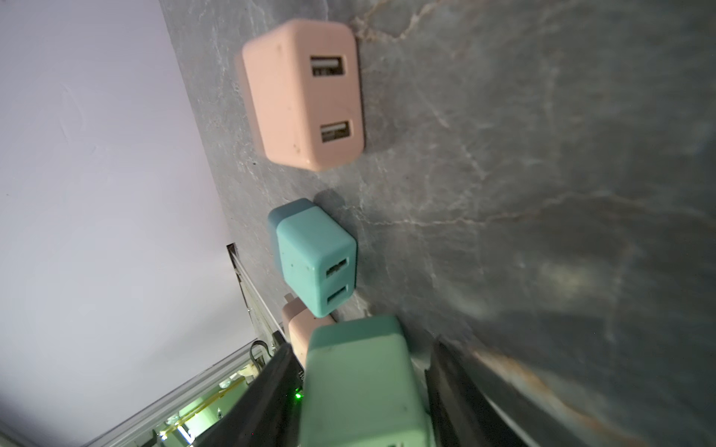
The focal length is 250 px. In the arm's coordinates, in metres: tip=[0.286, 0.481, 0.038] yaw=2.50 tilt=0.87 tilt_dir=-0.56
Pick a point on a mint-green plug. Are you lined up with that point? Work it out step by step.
Mint-green plug: pixel (360, 382)
Going straight down, the gripper lands at: (360, 361)
Offset right in the picture ≈ 0.006 m
Offset up in the picture ≈ 0.003 m
Picture right, in the arm's axes = (cos(yaw), sin(yaw)) = (cos(2.50), sin(2.50)) = (-0.801, 0.598)
Picture up, in the arm's axes = (-sin(yaw), cos(yaw)) = (-0.598, -0.801)
Move = offset right × picture right + offset up × picture up = 0.006 × (-0.801, 0.598) + 0.003 × (-0.598, -0.801) = (-0.007, 0.001) m
New position = tip + move = (0.286, 0.481) + (-0.007, 0.001) = (0.279, 0.482) m
Length of the move = √((-0.007)² + 0.001²) = 0.007 m
Lined up (within 0.02 m)? 0.007 < 0.02, so yes
